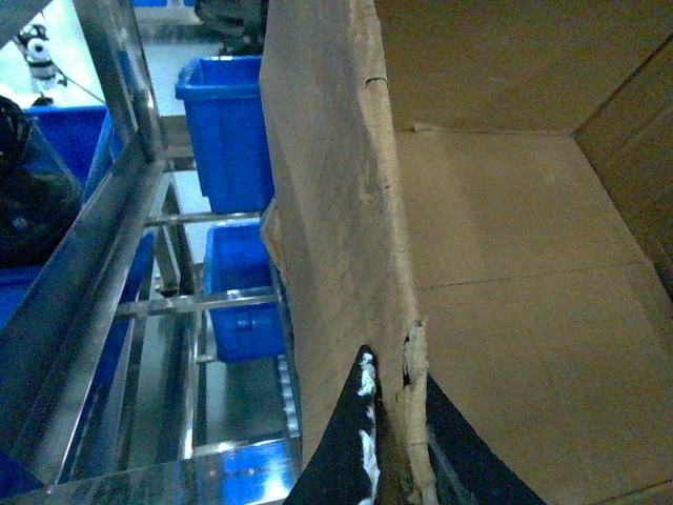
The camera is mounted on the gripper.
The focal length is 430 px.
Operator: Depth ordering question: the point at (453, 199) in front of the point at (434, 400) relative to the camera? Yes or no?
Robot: no
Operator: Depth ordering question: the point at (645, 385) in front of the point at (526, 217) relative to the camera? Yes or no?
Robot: yes
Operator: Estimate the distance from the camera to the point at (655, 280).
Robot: 0.34 metres
